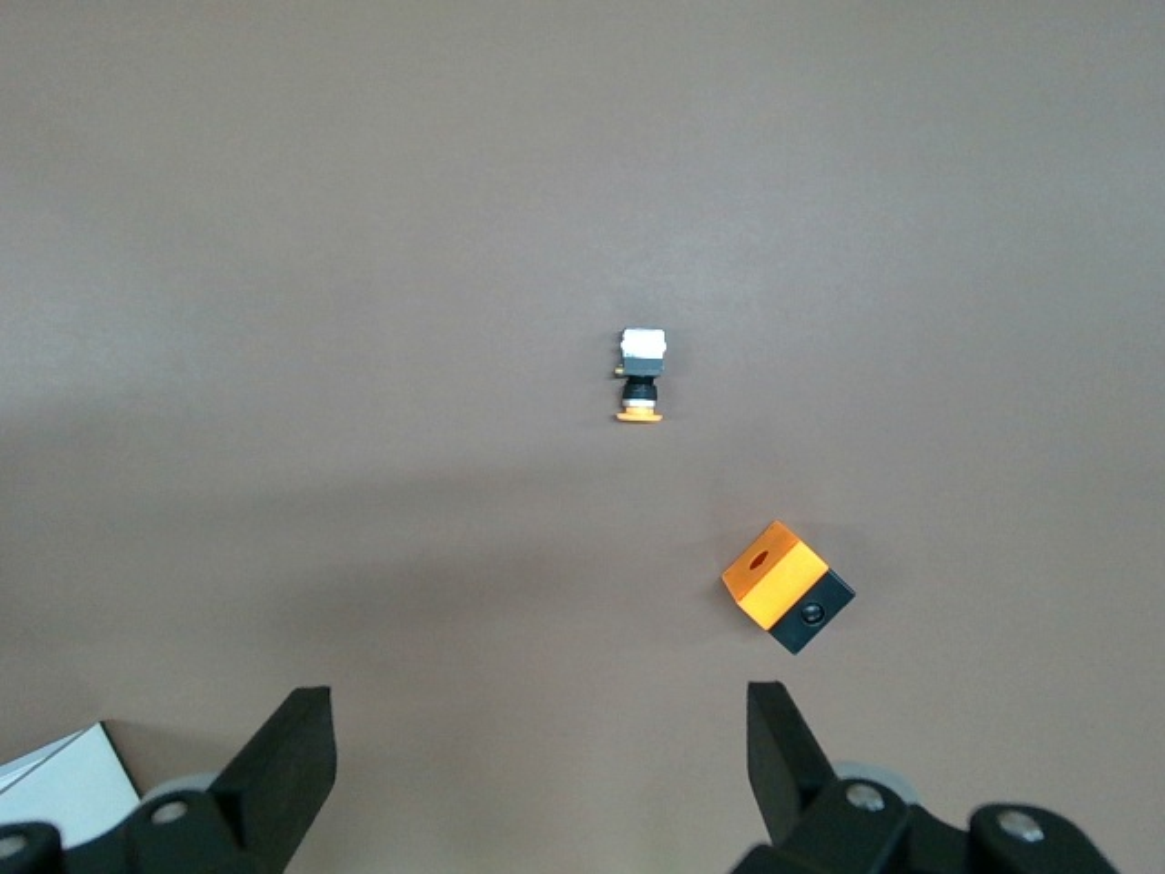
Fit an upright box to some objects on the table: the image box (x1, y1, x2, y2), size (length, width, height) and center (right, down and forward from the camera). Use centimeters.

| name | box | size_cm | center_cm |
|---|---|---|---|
| orange and black block | [723, 521, 854, 654] | [7.5, 7.0, 7.5] | [16.6, 12.0, 59.1] |

